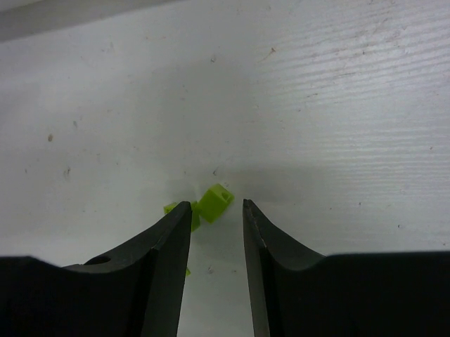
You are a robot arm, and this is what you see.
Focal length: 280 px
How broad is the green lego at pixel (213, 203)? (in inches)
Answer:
Roughly 0.6 in
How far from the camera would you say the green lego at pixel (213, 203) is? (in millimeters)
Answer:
Roughly 158 mm
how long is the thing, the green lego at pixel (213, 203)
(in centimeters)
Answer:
Roughly 2.2 cm
